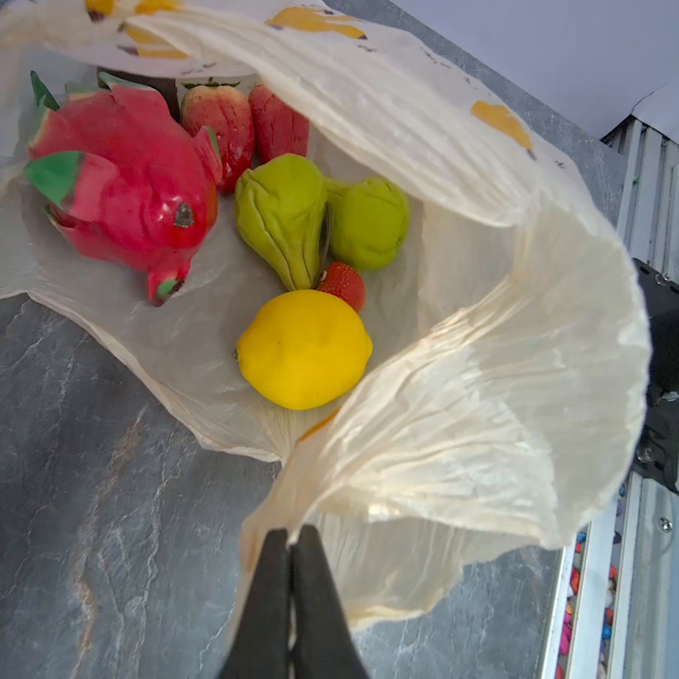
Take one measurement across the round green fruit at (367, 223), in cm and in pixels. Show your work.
Real size ≈ 5.6 cm
Edge pixels: (333, 225), (409, 222)
Size in the image = √((409 − 333)² + (225 − 222)²) = 76 px
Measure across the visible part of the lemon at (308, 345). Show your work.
Real size ≈ 7.2 cm
Edge pixels: (270, 400), (341, 299)
Size in the image = √((341 − 270)² + (400 − 299)²) = 123 px
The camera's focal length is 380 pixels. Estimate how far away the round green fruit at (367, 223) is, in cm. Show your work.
Depth = focal length × real size / size in the image = 380 × 5.6 / 76 = 28.0 cm
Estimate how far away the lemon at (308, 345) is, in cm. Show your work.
Depth = focal length × real size / size in the image = 380 × 7.2 / 123 = 22.2 cm
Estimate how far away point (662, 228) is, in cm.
42.1
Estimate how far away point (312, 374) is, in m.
0.224
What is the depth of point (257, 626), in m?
0.064
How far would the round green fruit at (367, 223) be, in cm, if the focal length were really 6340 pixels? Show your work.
Depth = focal length × real size / size in the image = 6340 × 5.6 / 76 = 467.2 cm
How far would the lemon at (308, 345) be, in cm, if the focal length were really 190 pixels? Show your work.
Depth = focal length × real size / size in the image = 190 × 7.2 / 123 = 11.1 cm
